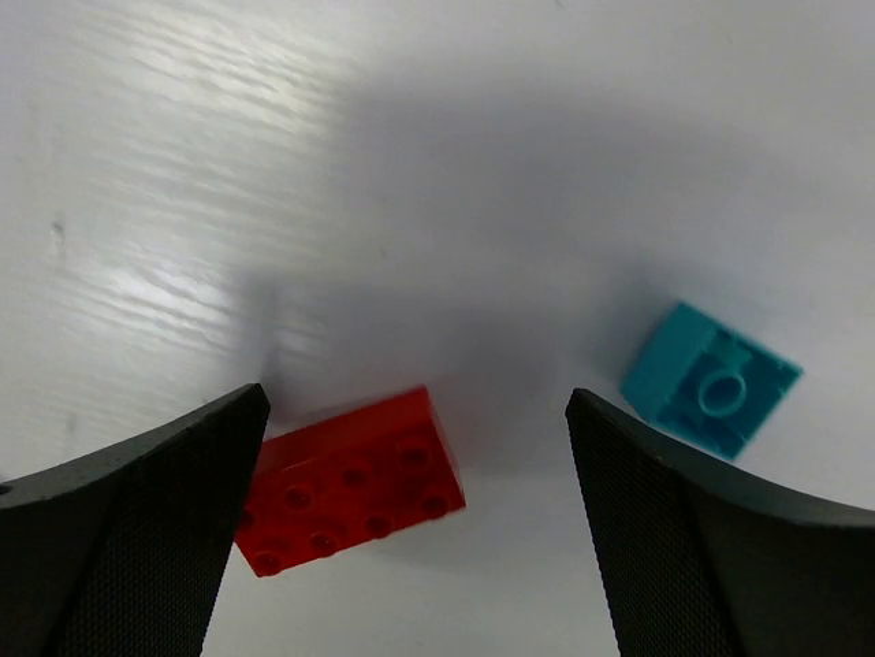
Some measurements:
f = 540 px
**Question:** Suppose the red studded rectangular plastic brick located at column 349, row 500 gets packed so it sits right over the small teal square brick located at column 711, row 379. In the photo, does the red studded rectangular plastic brick located at column 349, row 500 move left or right?
**Answer:** right

**Question:** Measuring in pixels up from the bottom edge of the photo, is the small teal square brick located at column 711, row 379 at a lesser height than the red studded rectangular plastic brick located at column 349, row 500?
**Answer:** no

**Question:** With respect to the small teal square brick located at column 711, row 379, does a leftward slide of the gripper in the camera image move it away from it or toward it?
**Answer:** away from it

